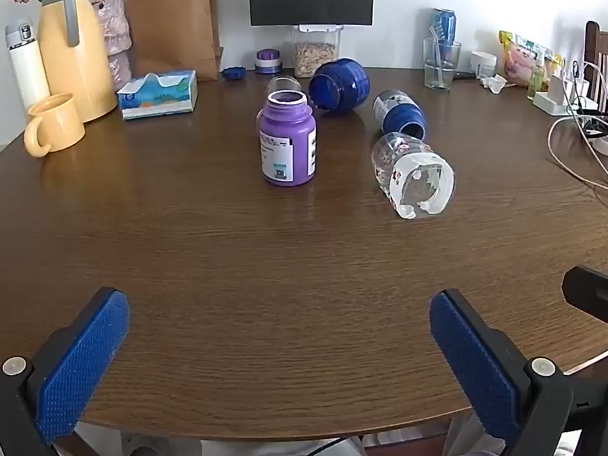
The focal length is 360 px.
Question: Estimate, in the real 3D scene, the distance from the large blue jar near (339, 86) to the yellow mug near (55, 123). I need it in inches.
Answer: 18.3 inches.

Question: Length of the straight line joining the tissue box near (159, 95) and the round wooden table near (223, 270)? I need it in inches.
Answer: 15.4 inches.

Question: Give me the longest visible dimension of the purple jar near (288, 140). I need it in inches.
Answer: 4.2 inches.

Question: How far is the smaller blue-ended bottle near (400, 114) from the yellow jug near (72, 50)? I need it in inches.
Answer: 22.0 inches.

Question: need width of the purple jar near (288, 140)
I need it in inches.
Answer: 2.4 inches.

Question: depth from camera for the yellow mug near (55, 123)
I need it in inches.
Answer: 19.6 inches.

